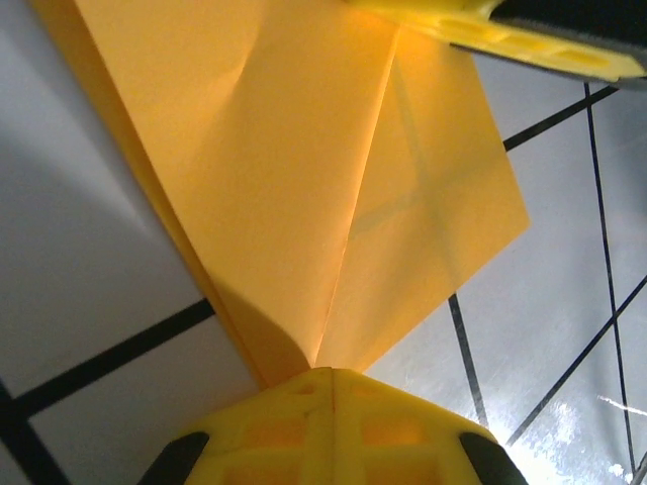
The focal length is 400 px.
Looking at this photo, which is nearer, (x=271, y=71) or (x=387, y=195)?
(x=271, y=71)

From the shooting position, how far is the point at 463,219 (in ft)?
0.391

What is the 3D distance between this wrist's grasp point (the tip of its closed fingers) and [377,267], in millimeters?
32

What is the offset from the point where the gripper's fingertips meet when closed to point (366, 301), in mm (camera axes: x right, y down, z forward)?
(10, -20, 7)

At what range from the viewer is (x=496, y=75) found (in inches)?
4.85

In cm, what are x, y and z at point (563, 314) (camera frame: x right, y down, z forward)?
(9.7, 2.8, 15.9)

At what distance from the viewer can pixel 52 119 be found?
62 mm

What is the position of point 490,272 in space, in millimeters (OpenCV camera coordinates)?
(55, 9, 129)

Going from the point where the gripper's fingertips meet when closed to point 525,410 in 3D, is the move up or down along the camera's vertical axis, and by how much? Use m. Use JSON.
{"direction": "down", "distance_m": 0.028}

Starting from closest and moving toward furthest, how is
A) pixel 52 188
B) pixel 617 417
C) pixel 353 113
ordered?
pixel 52 188, pixel 353 113, pixel 617 417

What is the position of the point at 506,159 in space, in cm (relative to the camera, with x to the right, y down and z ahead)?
(6.0, -2.8, 12.9)

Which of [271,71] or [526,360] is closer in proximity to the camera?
[271,71]

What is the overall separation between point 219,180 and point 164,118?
15mm

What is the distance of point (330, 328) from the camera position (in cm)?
9.5

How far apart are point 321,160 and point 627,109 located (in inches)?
6.61

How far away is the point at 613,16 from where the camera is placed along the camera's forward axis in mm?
61

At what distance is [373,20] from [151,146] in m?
0.061

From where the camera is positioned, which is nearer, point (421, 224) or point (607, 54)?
point (607, 54)

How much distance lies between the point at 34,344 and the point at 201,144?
0.043 meters

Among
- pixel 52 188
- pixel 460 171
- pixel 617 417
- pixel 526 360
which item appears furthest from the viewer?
pixel 617 417

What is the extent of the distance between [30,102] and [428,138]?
0.088m

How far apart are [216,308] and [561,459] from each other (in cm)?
16.9

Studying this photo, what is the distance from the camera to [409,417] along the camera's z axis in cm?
7.1

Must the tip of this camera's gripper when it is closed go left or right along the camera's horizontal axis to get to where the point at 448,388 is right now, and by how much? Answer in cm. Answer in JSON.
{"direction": "right", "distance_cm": 3.7}

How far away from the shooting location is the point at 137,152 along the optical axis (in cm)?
6.9

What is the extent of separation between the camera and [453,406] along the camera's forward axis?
0.405ft

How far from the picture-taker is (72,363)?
0.066 metres
